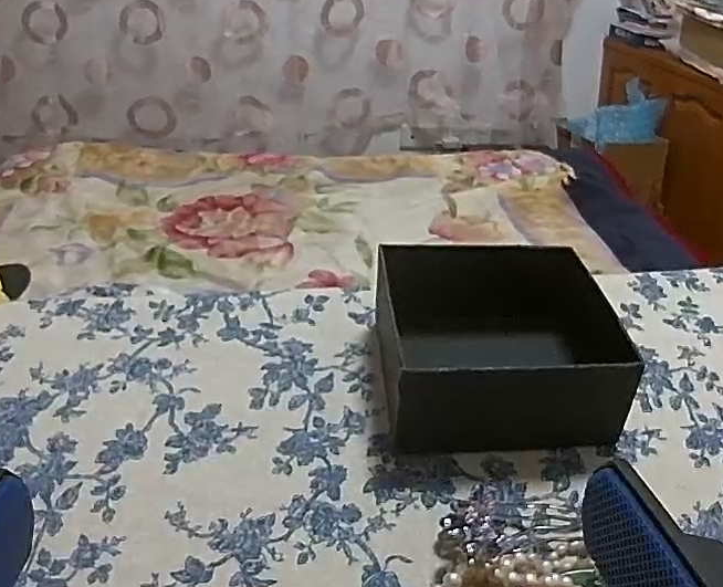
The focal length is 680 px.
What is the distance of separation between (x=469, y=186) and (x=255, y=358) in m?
1.137

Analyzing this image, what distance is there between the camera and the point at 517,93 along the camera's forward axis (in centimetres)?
228.3

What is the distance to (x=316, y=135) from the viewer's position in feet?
7.431

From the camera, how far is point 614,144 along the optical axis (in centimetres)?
191.9

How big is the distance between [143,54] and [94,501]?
2.011 metres

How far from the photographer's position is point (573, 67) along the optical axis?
90.33 inches

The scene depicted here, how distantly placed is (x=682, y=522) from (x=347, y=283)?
31.76 inches

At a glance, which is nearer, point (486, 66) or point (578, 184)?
point (578, 184)

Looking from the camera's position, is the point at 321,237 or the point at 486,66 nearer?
the point at 321,237

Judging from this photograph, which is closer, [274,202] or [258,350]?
[258,350]

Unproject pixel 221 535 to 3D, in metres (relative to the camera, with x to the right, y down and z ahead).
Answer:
(-0.063, 0.112, 0.297)

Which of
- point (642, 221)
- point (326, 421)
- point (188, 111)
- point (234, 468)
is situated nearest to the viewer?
point (234, 468)

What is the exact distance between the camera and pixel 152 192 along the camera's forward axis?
1.377 meters

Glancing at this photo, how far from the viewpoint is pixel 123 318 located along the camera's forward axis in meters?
0.443

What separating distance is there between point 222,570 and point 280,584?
0.026 meters

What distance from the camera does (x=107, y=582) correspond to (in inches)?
10.48

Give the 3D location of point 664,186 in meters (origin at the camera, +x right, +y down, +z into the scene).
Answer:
(0.973, -0.334, 2.005)

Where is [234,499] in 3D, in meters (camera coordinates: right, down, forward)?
(-0.060, 0.100, 0.316)

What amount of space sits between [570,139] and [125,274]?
5.189ft

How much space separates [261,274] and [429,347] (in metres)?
0.697

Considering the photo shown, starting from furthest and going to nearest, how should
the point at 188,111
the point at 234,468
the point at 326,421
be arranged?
the point at 188,111, the point at 326,421, the point at 234,468

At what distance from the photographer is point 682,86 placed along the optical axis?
1.856m

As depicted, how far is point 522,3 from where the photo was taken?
6.983 feet
